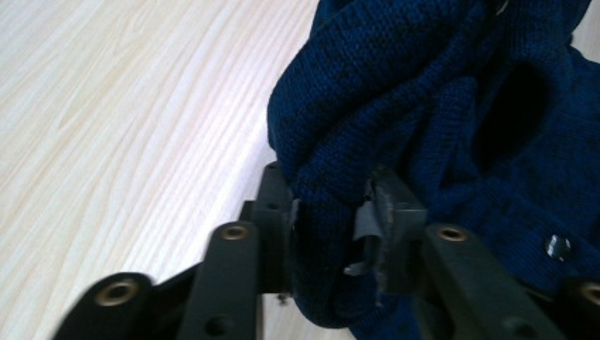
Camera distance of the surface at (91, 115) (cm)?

23.3

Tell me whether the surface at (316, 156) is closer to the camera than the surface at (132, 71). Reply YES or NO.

YES.

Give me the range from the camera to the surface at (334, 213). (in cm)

8.9

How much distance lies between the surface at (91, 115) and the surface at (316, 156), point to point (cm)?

22.2

